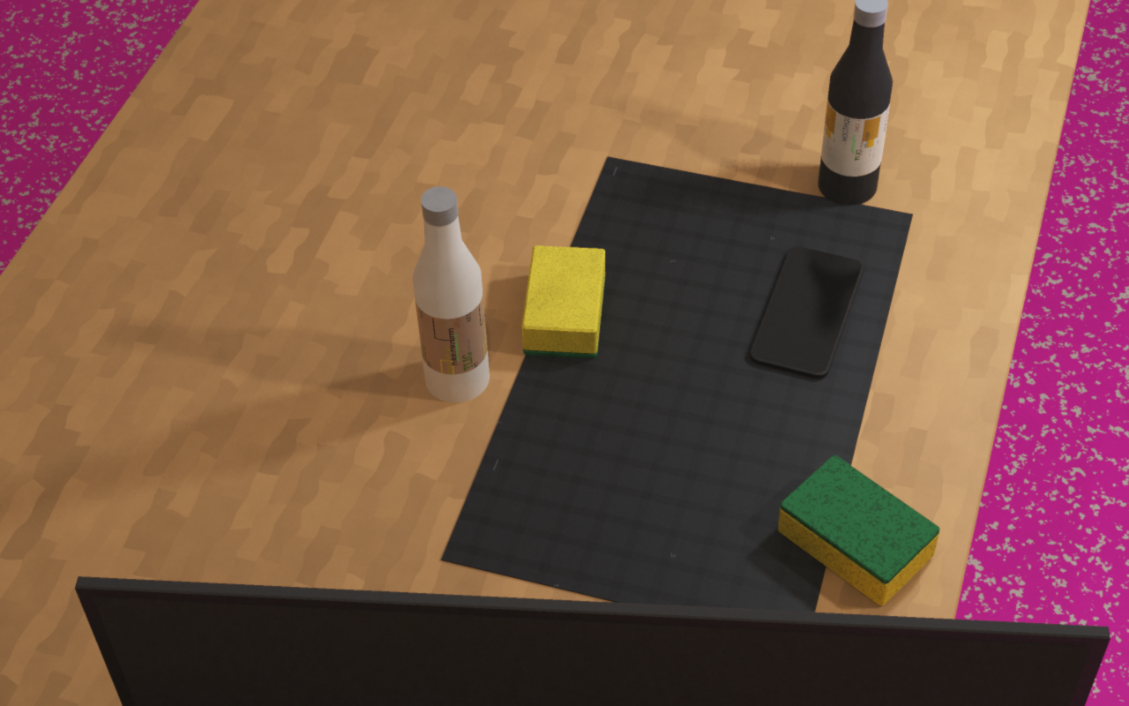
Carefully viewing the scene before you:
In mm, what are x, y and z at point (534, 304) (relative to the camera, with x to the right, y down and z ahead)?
(-28, -45, 1690)

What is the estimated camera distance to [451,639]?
1031 mm

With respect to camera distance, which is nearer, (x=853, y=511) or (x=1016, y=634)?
(x=1016, y=634)

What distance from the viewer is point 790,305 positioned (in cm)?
172.4

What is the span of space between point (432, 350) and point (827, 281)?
0.40 meters

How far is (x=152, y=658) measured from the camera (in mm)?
1071

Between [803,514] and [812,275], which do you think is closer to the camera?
[803,514]

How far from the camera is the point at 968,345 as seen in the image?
1700 mm

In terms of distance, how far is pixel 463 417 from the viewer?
165.6cm

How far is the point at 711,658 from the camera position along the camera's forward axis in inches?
40.40

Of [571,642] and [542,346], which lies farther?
[542,346]

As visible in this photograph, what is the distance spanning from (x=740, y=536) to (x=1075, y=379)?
3.994ft

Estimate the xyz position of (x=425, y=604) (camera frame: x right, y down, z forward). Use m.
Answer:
(-0.077, 0.140, 1.007)

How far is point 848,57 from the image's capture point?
1.71 meters

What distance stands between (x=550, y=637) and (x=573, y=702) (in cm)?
7.2

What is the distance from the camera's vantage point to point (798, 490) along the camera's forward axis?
1.54m

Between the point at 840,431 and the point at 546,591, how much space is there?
312mm
